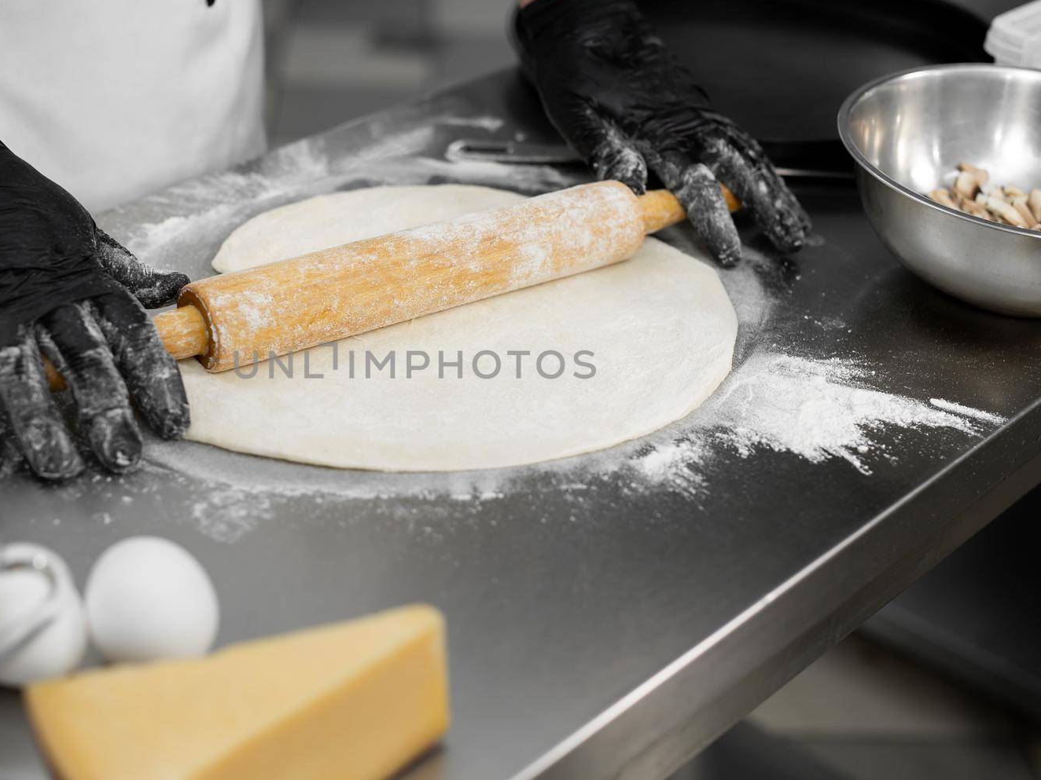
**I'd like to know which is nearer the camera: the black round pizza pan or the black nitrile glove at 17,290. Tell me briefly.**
The black nitrile glove, by the look of it.

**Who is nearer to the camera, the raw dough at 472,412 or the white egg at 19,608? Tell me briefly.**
The closer one is the white egg.

